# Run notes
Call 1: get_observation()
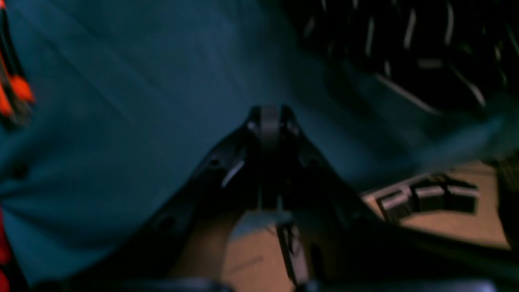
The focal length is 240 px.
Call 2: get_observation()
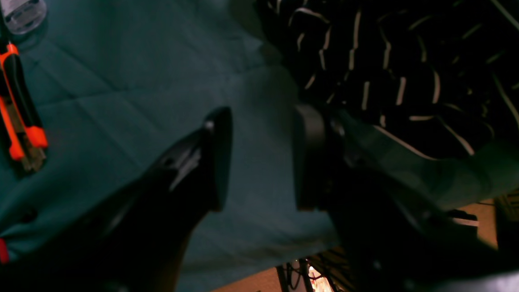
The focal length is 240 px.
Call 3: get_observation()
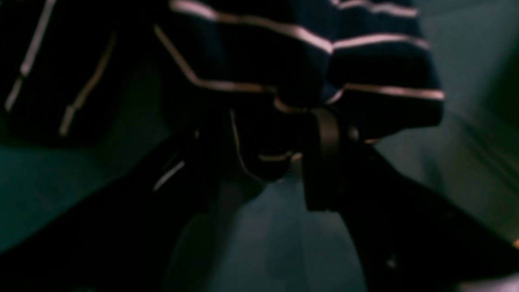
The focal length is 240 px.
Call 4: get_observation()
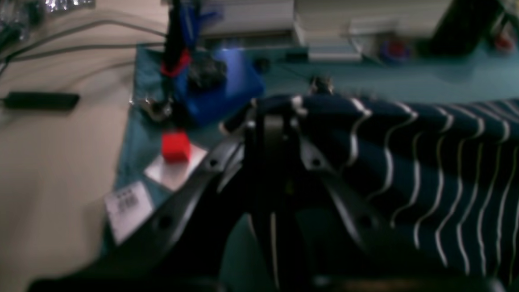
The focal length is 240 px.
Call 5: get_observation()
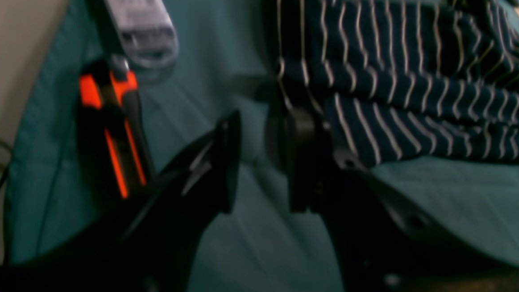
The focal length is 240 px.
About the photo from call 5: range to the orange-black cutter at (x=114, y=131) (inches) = 7
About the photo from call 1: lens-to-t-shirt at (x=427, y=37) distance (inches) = 7
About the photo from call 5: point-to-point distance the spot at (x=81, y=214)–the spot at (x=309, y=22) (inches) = 11
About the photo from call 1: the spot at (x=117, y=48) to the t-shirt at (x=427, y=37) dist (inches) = 10
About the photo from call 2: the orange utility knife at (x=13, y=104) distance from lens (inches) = 9
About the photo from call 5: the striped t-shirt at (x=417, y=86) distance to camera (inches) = 11
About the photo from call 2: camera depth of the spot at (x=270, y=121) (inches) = 10
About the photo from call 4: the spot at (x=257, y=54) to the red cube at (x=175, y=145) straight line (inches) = 10
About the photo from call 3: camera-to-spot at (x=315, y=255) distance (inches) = 6
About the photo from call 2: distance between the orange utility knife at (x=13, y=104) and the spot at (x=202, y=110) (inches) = 7
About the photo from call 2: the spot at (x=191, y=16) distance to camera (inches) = 11
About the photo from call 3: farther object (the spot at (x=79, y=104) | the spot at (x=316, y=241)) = spot at (x=316, y=241)
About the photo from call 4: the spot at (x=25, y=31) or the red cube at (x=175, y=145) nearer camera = red cube at (x=175, y=145)
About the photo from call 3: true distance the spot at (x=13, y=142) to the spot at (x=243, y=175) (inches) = 5
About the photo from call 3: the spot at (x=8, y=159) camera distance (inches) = 5
